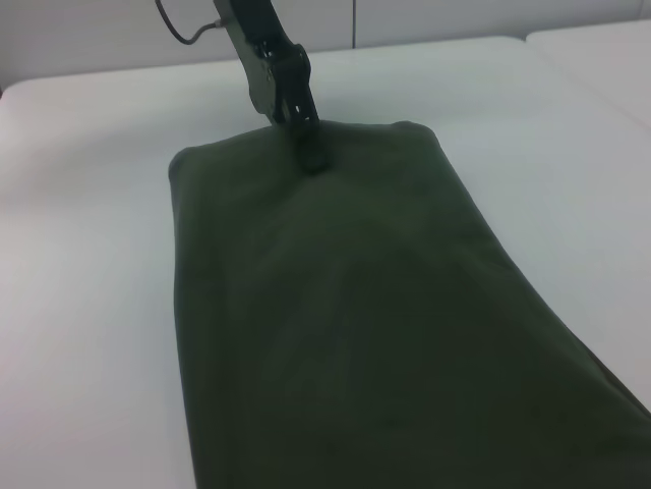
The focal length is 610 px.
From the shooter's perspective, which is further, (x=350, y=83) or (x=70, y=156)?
(x=350, y=83)

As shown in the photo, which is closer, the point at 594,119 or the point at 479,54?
the point at 594,119

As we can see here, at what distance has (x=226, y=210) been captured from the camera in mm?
433

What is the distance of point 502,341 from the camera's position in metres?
0.338

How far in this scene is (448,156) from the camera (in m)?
0.545

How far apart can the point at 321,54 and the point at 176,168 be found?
0.337 m

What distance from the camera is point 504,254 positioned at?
0.406 meters

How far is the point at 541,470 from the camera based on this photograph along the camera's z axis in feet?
0.930

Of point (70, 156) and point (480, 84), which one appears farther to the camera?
point (480, 84)

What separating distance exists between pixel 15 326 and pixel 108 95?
0.353m

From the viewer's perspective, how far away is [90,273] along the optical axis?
42.3 centimetres

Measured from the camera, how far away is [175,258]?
40.1 centimetres

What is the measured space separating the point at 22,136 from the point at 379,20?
0.431 m

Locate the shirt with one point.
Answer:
(346, 307)

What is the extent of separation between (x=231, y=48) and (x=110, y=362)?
0.488m

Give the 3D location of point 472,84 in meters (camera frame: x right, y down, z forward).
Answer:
(0.154, -0.177, 0.675)

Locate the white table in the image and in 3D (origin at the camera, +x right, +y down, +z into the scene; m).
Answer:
(82, 256), at (-0.176, 0.007, 0.439)

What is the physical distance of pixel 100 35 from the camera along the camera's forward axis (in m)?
0.696

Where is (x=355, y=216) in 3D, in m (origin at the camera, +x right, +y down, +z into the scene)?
(0.016, -0.020, 0.421)
